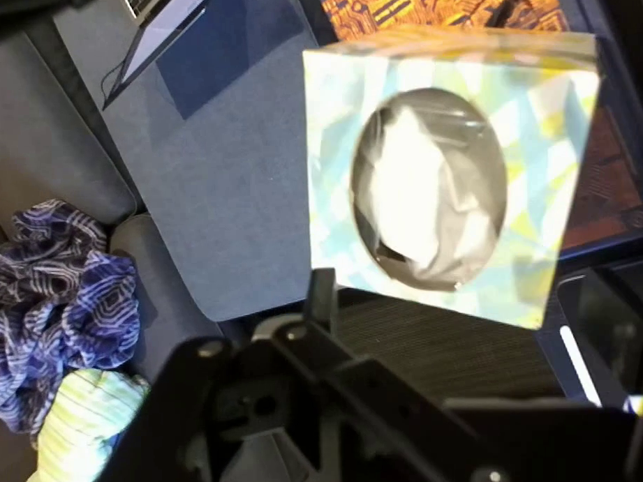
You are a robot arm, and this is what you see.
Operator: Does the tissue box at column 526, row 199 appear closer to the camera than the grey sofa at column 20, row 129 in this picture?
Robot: Yes
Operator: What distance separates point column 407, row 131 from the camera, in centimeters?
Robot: Depth: 20 cm.
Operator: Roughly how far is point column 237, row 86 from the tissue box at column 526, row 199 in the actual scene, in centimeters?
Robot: Somewhere around 76 cm.
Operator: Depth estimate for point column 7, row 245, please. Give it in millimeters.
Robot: 1344 mm or so.
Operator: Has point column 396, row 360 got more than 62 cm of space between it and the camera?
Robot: Yes
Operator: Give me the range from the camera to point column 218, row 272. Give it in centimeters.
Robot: Roughly 108 cm.
